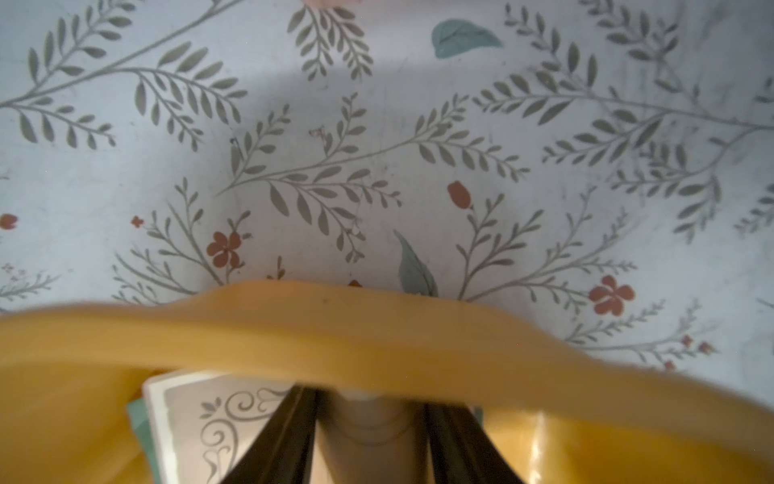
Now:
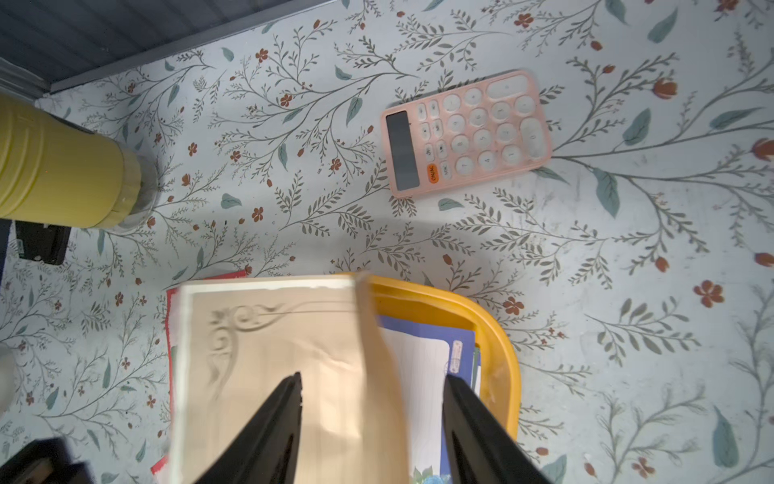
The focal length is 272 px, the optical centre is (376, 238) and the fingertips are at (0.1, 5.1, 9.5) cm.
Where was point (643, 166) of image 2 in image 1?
out of view
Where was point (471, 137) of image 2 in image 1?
out of view
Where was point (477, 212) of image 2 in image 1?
[537, 61]
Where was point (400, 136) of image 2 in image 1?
out of view
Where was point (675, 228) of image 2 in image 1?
out of view
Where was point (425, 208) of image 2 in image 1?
[395, 53]
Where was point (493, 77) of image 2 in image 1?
out of view
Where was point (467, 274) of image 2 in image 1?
[509, 231]
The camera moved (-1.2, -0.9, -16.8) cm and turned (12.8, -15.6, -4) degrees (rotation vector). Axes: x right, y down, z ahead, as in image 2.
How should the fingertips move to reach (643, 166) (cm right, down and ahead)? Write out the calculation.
Match in image 1: out of view, so can't triangulate
Depth by eye ≈ 21.9 cm
Right of the camera ≈ 21.6 cm
Down from the camera ≈ -5.4 cm
From the fingertips = (right, down, depth) − fingertips = (21.6, -5.4, 21.9) − (0.1, 5.1, 9.5) = (21.5, -10.5, 12.4) cm
Between the fingers? no
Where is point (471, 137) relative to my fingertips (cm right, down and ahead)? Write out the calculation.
Match in image 1: out of view, so can't triangulate
Depth by eye ≈ 24.7 cm
Right of the camera ≈ 8.7 cm
Down from the camera ≈ -8.5 cm
From the fingertips = (right, down, depth) − fingertips = (8.7, -8.5, 24.7) − (0.1, 5.1, 9.5) = (8.6, -13.6, 15.2) cm
Between the fingers? no
